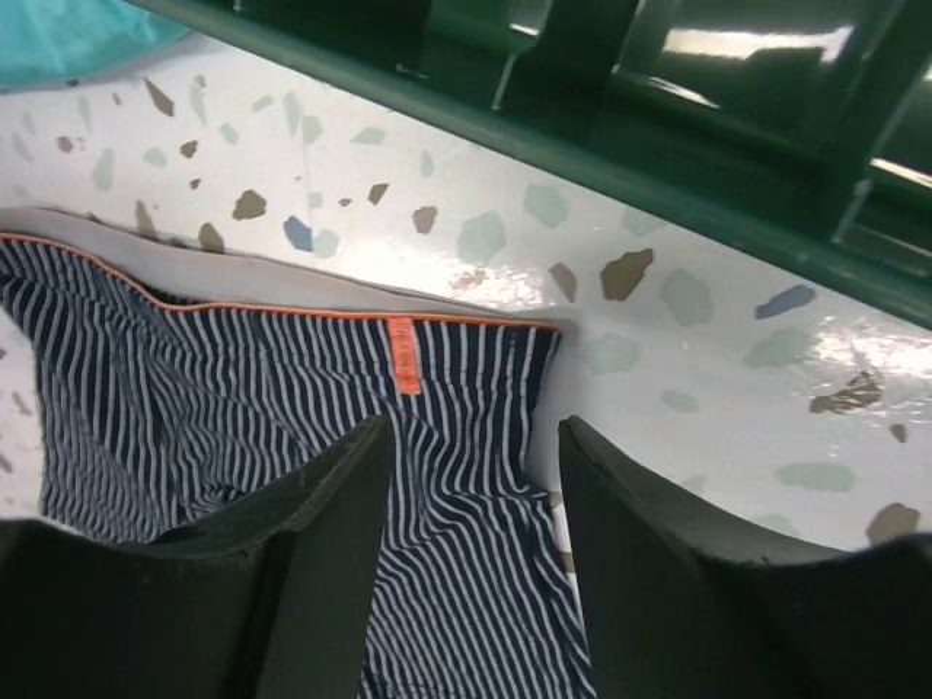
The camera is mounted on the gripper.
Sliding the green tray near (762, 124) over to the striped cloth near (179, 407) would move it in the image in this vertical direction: down.
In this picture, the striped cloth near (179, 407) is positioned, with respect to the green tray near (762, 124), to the left.
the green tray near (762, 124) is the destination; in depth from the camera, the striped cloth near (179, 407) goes closer
